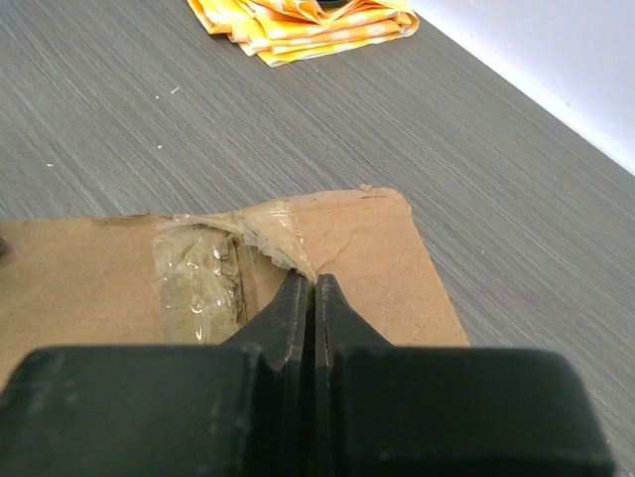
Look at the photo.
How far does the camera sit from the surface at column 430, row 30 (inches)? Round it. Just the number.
20
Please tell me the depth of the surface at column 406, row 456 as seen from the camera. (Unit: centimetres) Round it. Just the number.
3
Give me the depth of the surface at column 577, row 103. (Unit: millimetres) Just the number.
477
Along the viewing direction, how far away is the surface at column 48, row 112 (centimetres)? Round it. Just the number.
29
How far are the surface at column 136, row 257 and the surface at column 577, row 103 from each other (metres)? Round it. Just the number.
0.54
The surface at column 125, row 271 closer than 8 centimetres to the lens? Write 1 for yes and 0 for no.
0
